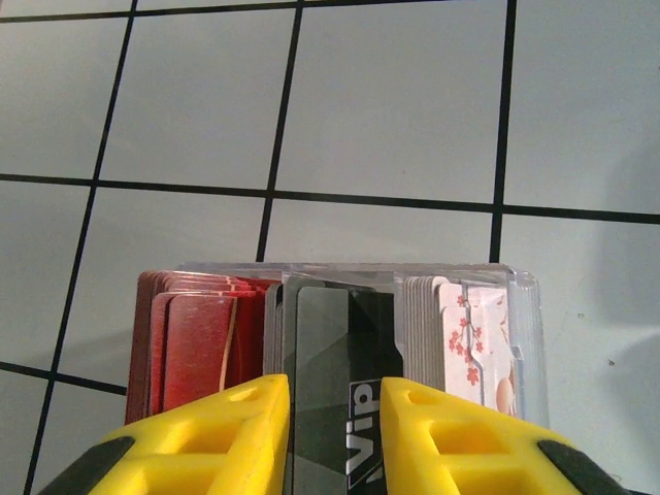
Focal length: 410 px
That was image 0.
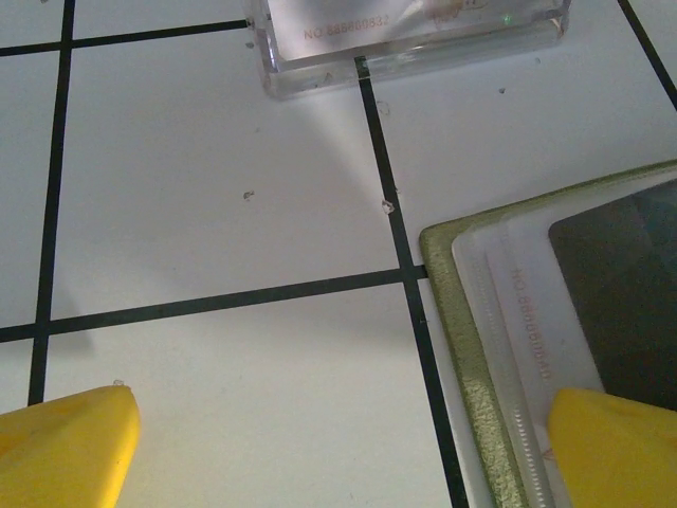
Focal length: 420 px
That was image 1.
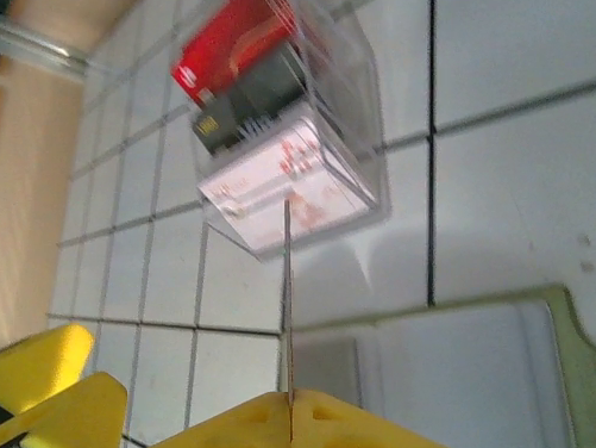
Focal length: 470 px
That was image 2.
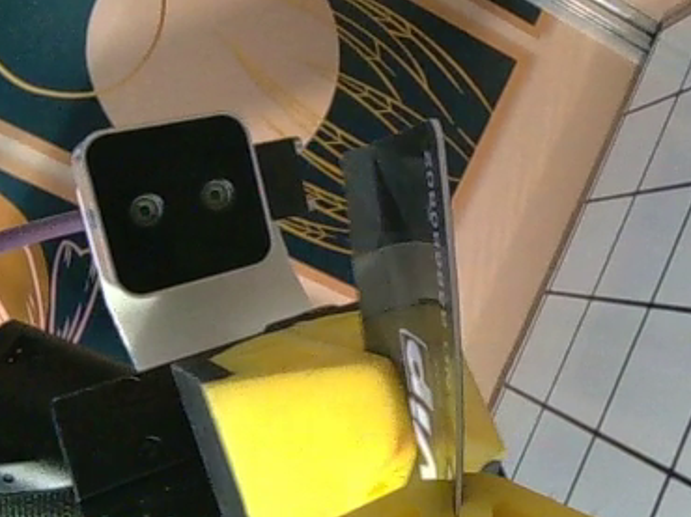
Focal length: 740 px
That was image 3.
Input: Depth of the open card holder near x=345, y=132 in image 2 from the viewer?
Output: Approx. 237 mm
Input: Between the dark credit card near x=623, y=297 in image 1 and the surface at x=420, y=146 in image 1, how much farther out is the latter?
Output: Approx. 28 mm
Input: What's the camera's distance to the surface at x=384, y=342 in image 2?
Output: Approx. 220 mm
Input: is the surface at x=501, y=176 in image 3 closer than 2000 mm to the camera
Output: Yes
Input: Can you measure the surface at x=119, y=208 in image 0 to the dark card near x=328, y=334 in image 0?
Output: Approx. 148 mm
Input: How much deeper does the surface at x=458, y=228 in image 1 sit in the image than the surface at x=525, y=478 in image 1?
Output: Approx. 25 mm
